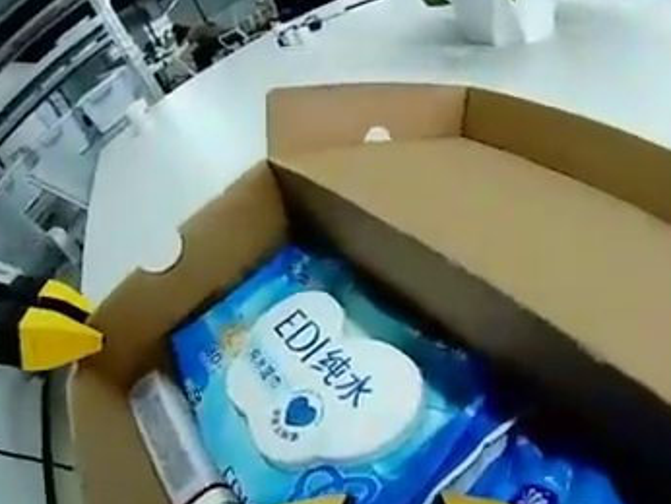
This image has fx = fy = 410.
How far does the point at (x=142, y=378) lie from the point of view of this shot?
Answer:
Approx. 208 mm.
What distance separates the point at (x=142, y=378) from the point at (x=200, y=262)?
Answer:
Approx. 75 mm.
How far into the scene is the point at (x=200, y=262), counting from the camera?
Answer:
Approx. 217 mm.
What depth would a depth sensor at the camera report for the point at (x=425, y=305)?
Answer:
Approx. 149 mm.
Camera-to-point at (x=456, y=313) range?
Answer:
Approx. 130 mm.
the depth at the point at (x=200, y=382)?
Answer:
Approx. 207 mm.
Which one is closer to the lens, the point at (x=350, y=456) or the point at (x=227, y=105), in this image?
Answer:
The point at (x=350, y=456).
